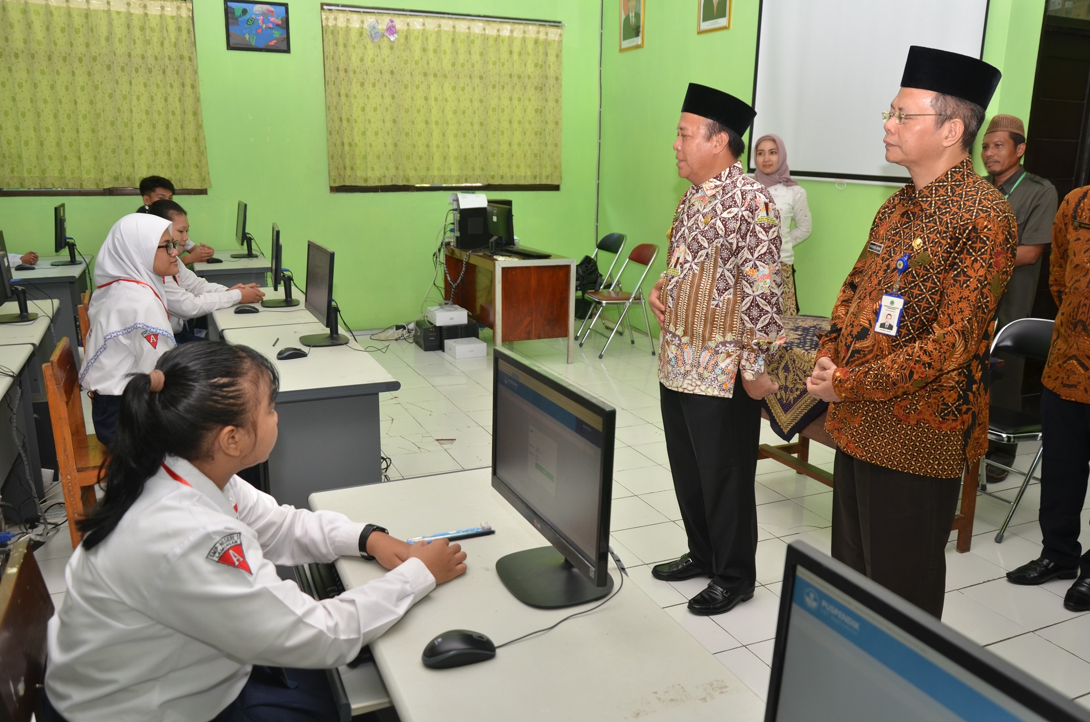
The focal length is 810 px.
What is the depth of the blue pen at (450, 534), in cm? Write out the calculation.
Edge pixels: (407, 542), (492, 527)
Physical size parallel to the image plane ~ 19.3 cm
Size in the image = sqrt((492 - 407)**2 + (542 - 527)**2) = 86 px
Distance = focal length * physical size / size in the image = 810 * 19.3 / 86 = 181.8 cm
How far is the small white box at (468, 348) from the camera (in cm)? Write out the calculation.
Edge pixels: (444, 350), (486, 346)
Physical size parallel to the image plane ~ 33.9 cm
Size in the image = sqrt((486 - 444)**2 + (350 - 346)**2) = 42 px
Distance = focal length * physical size / size in the image = 810 * 33.9 / 42 = 653.8 cm
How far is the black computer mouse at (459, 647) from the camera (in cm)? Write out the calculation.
Edge pixels: (421, 657), (495, 644)
Physical size parallel to the image plane ~ 12.4 cm
Size in the image = sqrt((495 - 421)**2 + (657 - 644)**2) = 75 px
Distance = focal length * physical size / size in the image = 810 * 12.4 / 75 = 133.9 cm
